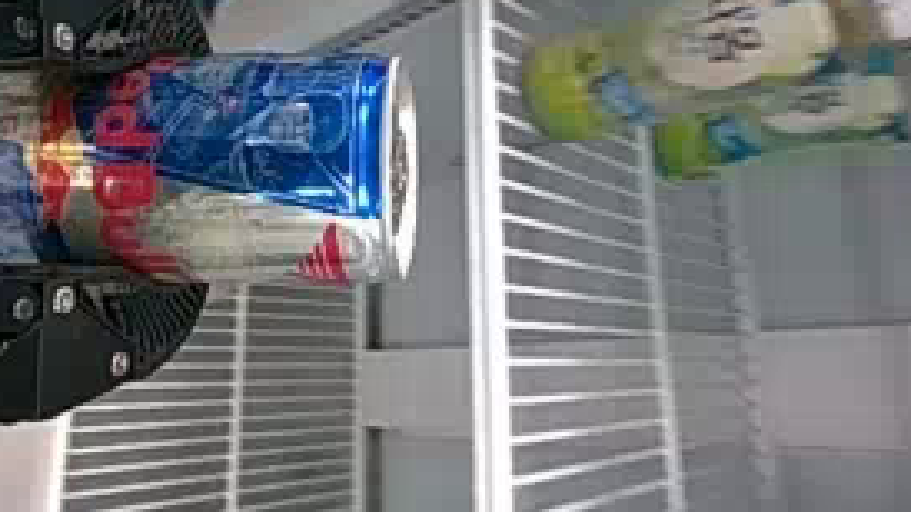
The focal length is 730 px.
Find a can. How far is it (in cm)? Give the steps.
Position in the image: (214, 167)
Opposite edges: (126, 74), (126, 264)
Size in the image = 264 - 74 = 190 px
Real size ≈ 4.0 cm
Distance = focal length × real size / size in the image = 730 × 4.0 / 190 = 15.4 cm
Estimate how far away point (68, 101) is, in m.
0.151
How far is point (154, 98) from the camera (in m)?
0.151
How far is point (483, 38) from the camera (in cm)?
36.4
